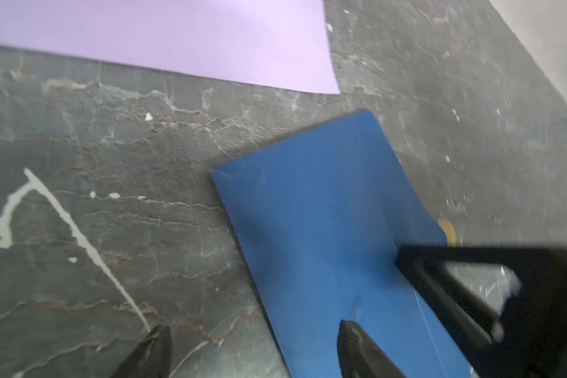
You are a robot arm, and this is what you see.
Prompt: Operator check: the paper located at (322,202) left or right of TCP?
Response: Right, no doubt.

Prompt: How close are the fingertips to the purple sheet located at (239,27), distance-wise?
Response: 14.4 cm in a straight line.

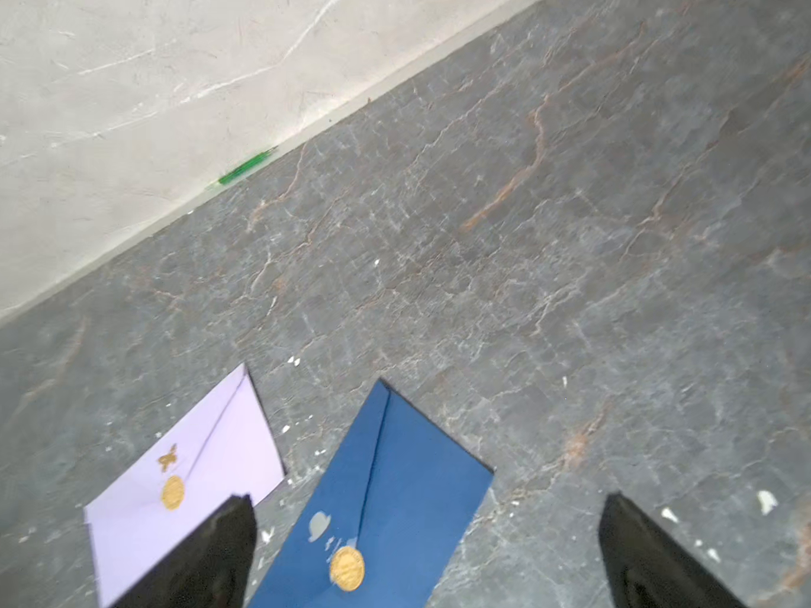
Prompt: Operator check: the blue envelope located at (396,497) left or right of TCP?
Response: Left, no doubt.

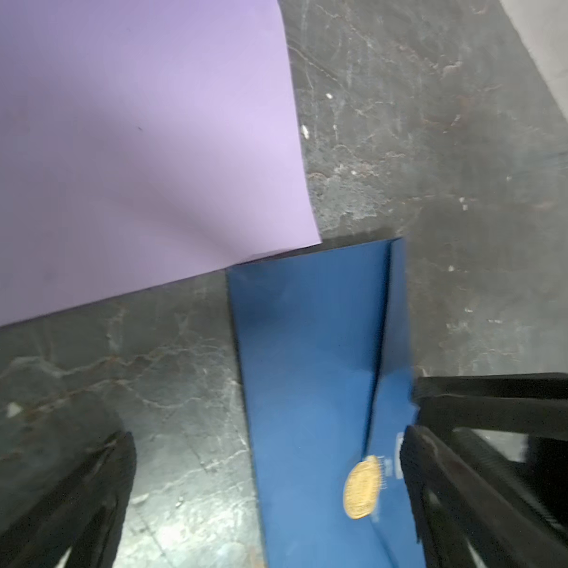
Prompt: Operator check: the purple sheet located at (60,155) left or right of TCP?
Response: Left, no doubt.

